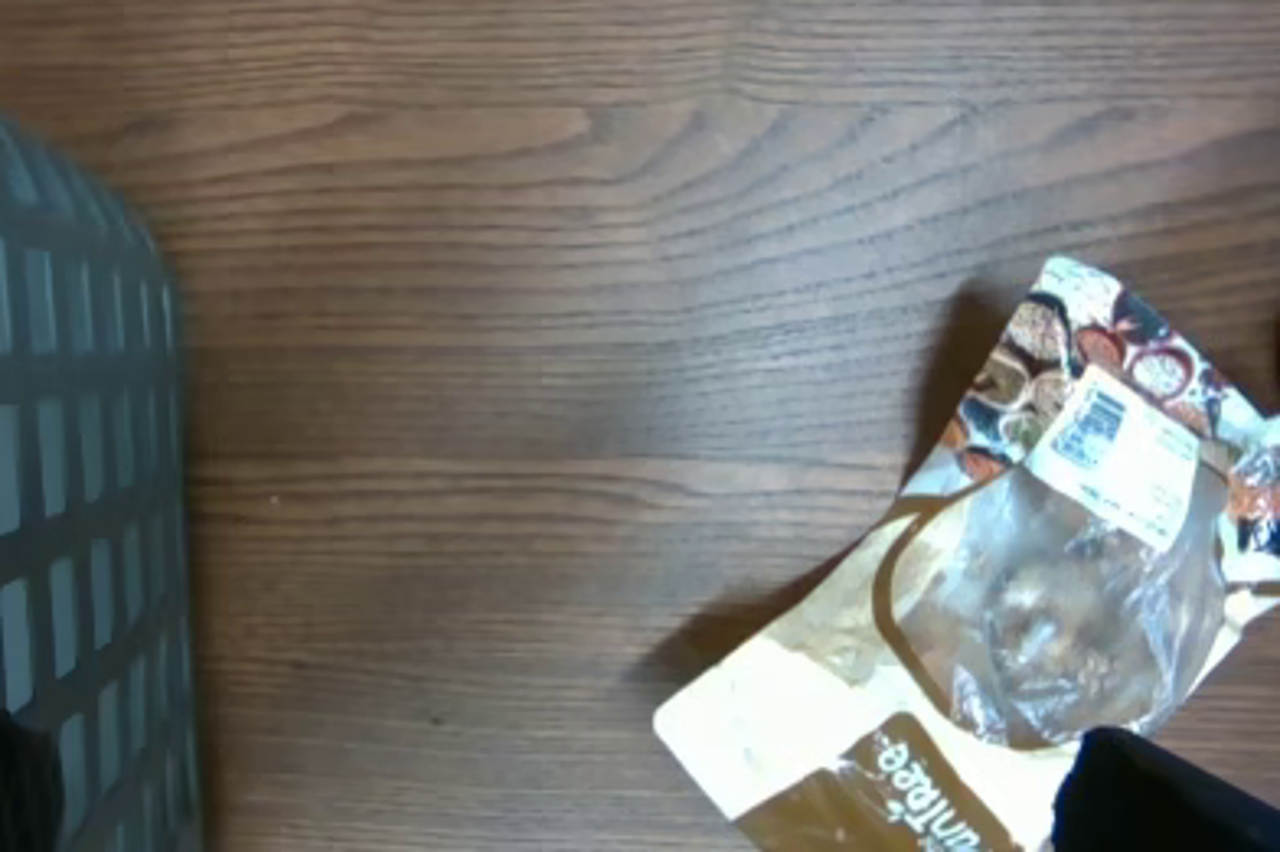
The physical width of the white label at pixel 1111,458 comes out to 0.048 m.
In camera coordinates, the white label at pixel 1111,458 has a depth of 0.318 m.
